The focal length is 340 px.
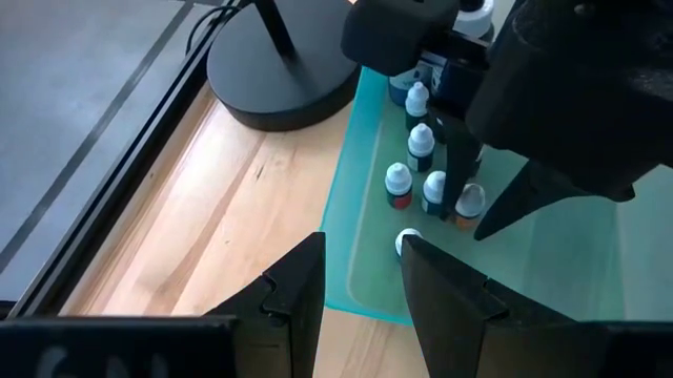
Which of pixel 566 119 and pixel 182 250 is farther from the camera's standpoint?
pixel 182 250

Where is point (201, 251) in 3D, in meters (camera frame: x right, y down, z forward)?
(-0.110, 0.047, 0.273)

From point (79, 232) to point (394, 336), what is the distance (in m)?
0.27

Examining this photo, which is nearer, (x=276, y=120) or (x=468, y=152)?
(x=468, y=152)

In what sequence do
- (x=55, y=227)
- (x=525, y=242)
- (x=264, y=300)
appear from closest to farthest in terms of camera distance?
(x=264, y=300) < (x=525, y=242) < (x=55, y=227)

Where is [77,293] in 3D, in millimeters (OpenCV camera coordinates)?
(-216, 84, 279)

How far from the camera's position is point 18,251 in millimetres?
1481

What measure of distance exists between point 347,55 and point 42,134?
7.274 ft

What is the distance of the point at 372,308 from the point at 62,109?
7.298ft

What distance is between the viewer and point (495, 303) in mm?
64

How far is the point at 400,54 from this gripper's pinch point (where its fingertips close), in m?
0.09

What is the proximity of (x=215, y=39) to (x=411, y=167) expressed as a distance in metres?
0.23

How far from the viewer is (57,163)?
164.4 cm

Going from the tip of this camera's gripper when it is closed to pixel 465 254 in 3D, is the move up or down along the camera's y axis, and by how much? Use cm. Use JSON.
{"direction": "down", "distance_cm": 2.3}

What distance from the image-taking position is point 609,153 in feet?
0.29

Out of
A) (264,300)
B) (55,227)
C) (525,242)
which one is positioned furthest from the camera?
(55,227)

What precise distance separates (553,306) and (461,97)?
0.487ft

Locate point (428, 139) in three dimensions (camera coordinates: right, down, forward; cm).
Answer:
(6.0, -3.6, 22.8)

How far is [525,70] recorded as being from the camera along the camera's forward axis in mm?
85

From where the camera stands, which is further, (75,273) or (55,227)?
(55,227)

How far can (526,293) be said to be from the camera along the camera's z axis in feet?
0.70

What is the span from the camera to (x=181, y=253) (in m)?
0.28

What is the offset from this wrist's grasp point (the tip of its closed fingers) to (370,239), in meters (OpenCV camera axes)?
(0.013, 0.016, 0.139)

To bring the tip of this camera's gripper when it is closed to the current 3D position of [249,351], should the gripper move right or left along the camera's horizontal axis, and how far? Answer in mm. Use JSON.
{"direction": "left", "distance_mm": 20}

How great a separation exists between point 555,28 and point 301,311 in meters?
0.09

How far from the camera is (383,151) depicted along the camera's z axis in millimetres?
276

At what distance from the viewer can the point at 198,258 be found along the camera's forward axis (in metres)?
0.27
